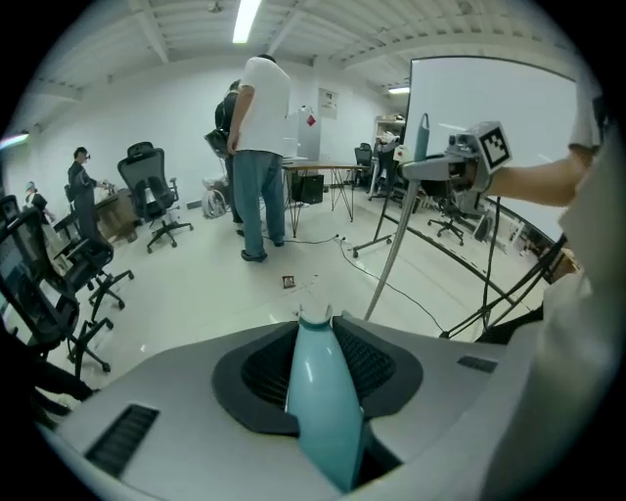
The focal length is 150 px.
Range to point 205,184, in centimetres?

179.8 cm.

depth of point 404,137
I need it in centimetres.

84.2 cm.

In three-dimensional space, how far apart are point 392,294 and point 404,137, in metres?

1.193 m.

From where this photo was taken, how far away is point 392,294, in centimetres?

102.6 cm.

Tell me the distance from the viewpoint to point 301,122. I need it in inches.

77.7 in.

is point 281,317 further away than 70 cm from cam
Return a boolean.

True

